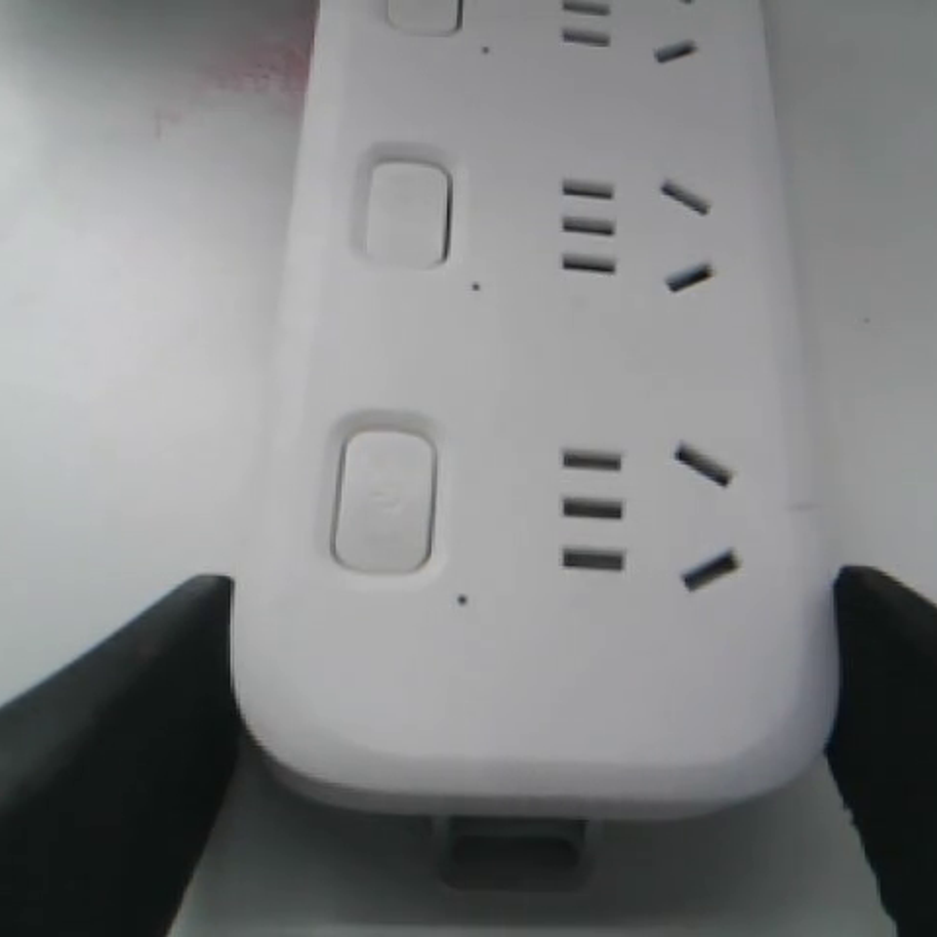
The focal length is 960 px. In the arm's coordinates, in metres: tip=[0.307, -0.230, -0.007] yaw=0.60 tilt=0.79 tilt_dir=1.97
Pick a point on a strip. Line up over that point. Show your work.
Strip: at (528, 666)
Going straight down, the gripper lands at: (537, 681)
Error right in the image ≈ -0.006 m
Error up in the image ≈ -0.001 m
Image right, in the arm's axes = (cos(yaw), sin(yaw)) = (cos(0.60), sin(0.60)) = (0.825, 0.565)
Image up, in the arm's axes = (-sin(yaw), cos(yaw)) = (-0.565, 0.825)
Move = error right * image right + error up * image up = -0.006 * (0.825, 0.565) + (-0.001) * (-0.565, 0.825) = (-0.004, -0.004) m
Target = tip + move = (0.307, -0.230) + (-0.004, -0.004) = (0.303, -0.234) m
Length of the move = sqrt((-0.004)^2 + (-0.004)^2) = 0.006 m
Lined up to begin with (within 0.02 m)? 0.006 < 0.02, so yes
